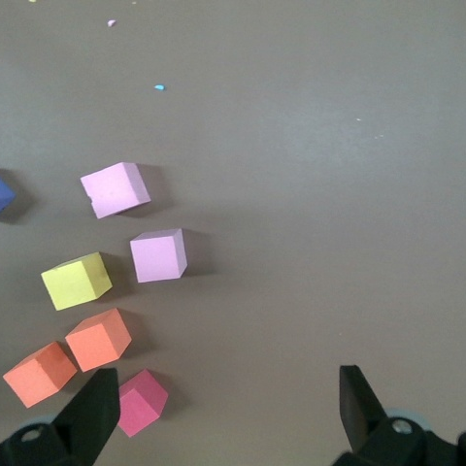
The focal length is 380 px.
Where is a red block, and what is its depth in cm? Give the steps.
Pixel: (143, 402)
Edges: (124, 383), (153, 422)
Size in pixels = sqrt((153 - 124)^2 + (422 - 383)^2) = 49 px
True size: about 7.6 cm
Depth = focal length * true size / size in pixels = 380 * 7.6 / 49 = 58.9 cm
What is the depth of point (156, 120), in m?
0.54
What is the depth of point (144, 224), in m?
0.57
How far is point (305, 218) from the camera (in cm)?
56.2
